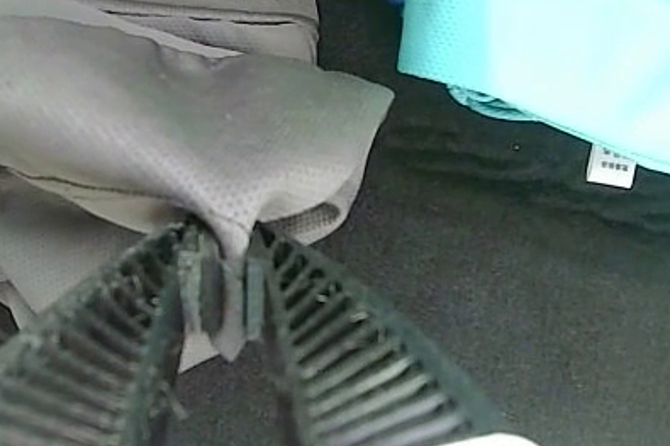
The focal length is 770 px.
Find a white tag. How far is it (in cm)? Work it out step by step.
Pixel: (609, 168)
Endpoints: (589, 163), (634, 172)
Span in pixels = sqrt((634 - 589)**2 + (172 - 163)**2) = 46 px
Actual span ~ 1.3 cm
Depth = focal length * actual span / span in pixels = 770 * 1.3 / 46 = 21.8 cm
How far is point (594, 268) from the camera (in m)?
0.256
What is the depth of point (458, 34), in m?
0.188
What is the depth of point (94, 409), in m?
0.089
